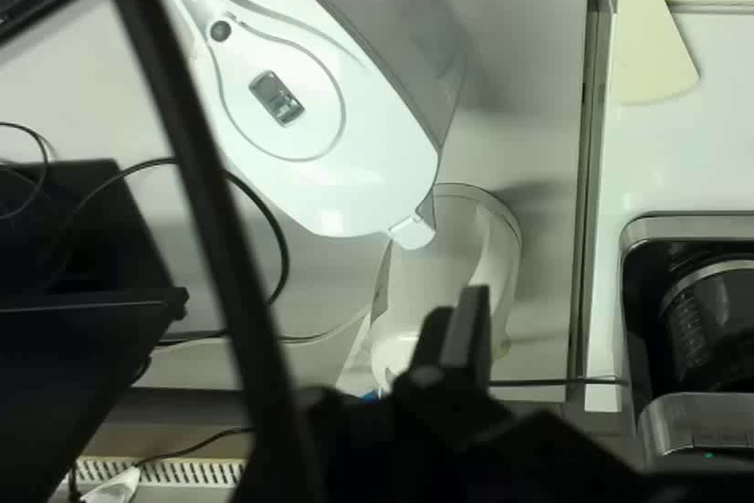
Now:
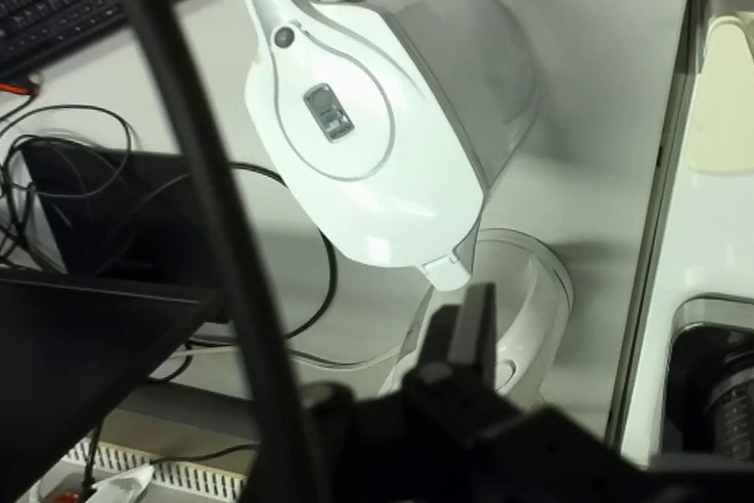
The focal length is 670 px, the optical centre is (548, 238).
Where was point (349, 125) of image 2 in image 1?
[299, 108]
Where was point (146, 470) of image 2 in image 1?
[132, 473]
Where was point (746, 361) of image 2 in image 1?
[689, 266]
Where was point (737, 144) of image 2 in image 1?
[656, 74]
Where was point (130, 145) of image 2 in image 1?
[46, 157]
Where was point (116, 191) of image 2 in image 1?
[40, 206]
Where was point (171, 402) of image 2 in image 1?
[141, 405]
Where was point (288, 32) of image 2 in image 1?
[224, 25]
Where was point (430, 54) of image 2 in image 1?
[365, 28]
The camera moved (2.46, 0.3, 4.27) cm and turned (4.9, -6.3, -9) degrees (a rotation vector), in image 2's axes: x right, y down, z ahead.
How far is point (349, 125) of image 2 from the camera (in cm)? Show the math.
In image 1: (299, 108)
Lens distortion: small
With the camera's turn undone = (299, 108) rotated by (-4.9, 6.3, 9) degrees = (400, 140)
Disparity in x = 400 - 349 = 51 px
Pixels from centre = 400 - 548 = -148 px
Depth = (focal length * move right - pixels from centre * move ahead) / disparity = (670 * 2.46 - (-148) * 4.27) / 51 = (1648.2 - (-631.96)) / 51 = 2280.16 / 51 = 44.7 cm
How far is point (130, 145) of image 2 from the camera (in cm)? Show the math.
In image 1: (46, 157)
Lens distortion: small
With the camera's turn undone = (46, 157) rotated by (-4.9, 6.3, 9) degrees = (170, 152)
Disparity in x = 170 - 130 = 40 px
Pixels from centre = 170 - 548 = -378 px
Depth = (focal length * move right - pixels from centre * move ahead) / disparity = (670 * 2.46 - (-378) * 4.27) / 40 = (1648.2 - (-1614.06)) / 40 = 3262.26 / 40 = 81.6 cm
